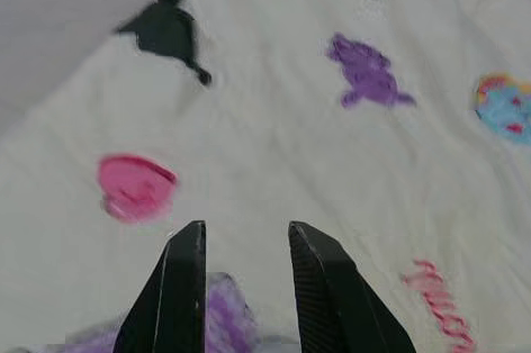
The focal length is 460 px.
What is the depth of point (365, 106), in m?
0.451
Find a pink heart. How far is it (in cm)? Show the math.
Pixel: (136, 186)
Opposite edges: (101, 188), (174, 188)
Apparent span = 174 - 101 = 73 px
True span ≈ 5.8 cm
Depth = focal length · true span / apparent span = 460 · 5.8 / 73 = 36.5 cm
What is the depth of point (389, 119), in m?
0.444
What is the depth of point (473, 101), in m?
0.457
